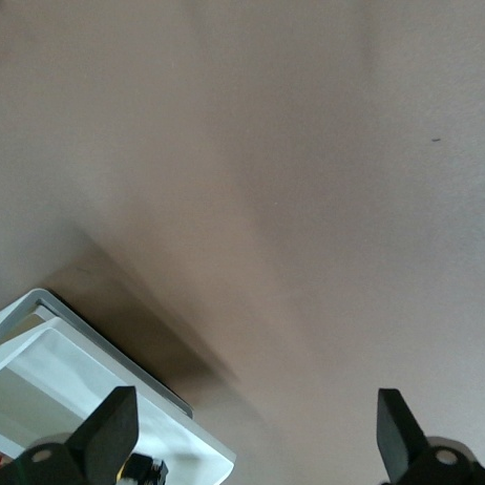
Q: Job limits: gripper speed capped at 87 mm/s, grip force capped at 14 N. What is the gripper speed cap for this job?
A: 87 mm/s
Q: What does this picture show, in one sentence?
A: A robot gripper's two black fingers are above a plain, pale surface, with a white, open box-like object with a grey rim at the lower left.
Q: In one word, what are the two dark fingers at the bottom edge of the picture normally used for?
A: Gripping
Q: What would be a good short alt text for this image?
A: A wrist-camera view of a mostly bare, pale surface with a white box-like object in the lower left corner.
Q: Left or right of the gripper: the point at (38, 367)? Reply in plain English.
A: To bring the tool in line with the point at (38, 367), nudge it left.
